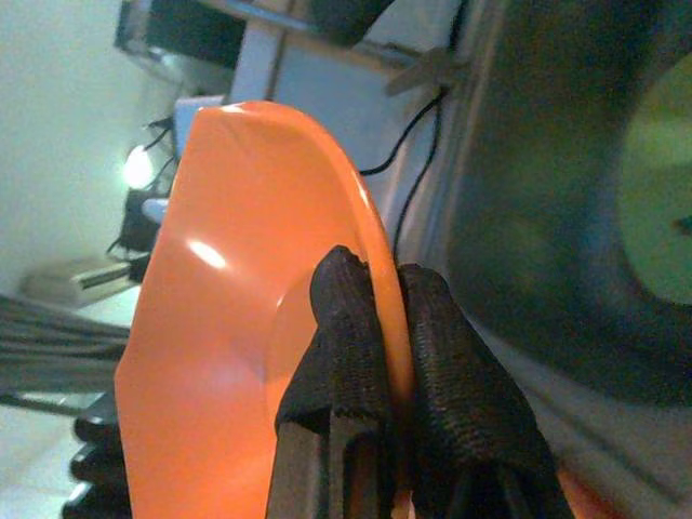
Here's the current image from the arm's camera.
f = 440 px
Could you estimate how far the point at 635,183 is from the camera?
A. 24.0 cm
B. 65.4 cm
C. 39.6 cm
C.
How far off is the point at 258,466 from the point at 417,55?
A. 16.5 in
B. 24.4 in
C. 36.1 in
A.
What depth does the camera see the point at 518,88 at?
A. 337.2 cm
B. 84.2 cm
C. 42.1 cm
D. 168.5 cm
C.
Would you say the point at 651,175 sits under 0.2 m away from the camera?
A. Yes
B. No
B.
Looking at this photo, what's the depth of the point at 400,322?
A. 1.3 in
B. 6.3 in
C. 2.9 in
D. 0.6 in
C.
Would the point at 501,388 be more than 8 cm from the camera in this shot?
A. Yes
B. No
B.
